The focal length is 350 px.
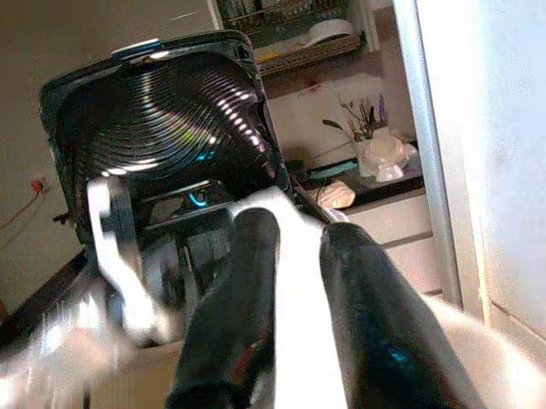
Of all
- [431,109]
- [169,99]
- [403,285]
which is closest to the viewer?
[403,285]

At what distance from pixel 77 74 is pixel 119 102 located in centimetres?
11.1

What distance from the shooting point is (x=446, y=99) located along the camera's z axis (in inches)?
11.91

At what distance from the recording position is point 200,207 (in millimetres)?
805

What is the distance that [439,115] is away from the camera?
310 millimetres

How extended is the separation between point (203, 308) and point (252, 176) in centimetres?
73.4

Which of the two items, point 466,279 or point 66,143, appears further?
point 66,143

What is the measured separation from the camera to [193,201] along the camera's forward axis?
2.611 ft

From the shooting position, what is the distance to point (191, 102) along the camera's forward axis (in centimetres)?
73.1

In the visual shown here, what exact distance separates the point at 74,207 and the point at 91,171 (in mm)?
92

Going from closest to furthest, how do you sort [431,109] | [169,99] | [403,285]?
[403,285] → [431,109] → [169,99]

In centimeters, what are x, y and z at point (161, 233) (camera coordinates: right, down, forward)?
(-26.2, 8.0, 81.5)

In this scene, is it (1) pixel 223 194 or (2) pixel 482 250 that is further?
(1) pixel 223 194

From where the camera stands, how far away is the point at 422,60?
308mm

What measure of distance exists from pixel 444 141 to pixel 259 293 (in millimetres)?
305

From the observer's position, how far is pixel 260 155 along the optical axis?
2.552ft

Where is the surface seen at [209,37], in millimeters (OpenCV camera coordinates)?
(-136, -350, 745)

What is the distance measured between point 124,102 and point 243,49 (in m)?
0.28

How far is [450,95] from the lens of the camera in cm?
29.9

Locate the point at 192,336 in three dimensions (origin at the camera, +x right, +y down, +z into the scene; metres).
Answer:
(-0.014, 0.025, 0.062)

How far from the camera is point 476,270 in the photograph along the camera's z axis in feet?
1.16

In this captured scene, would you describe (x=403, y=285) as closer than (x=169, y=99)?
Yes

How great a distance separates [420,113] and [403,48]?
2.48 inches
